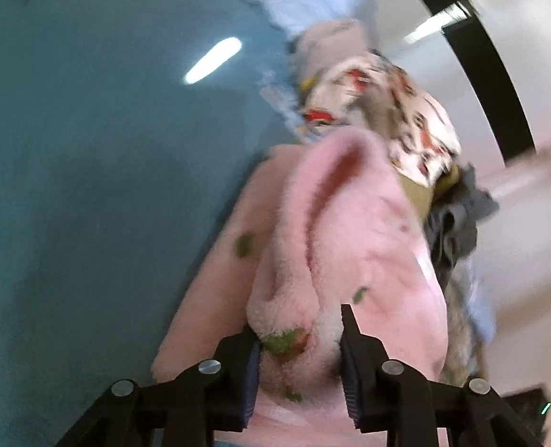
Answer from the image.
Operator: Estimate depth: the spot at pixel (108,63). (in centimetres)
Robot: 17.0 centimeters
Operator: Depth reading at the spot at pixel (222,183), in centimetres?
Robot: 22.0 centimeters
Operator: If I'm looking through this camera, how far away is the spot at pixel (198,239), in centimetres?
Robot: 18.0 centimeters
Operator: Compare the depth of the spot at pixel (86,81) and the spot at pixel (131,335); which is closer to the camera?
Robot: the spot at pixel (131,335)
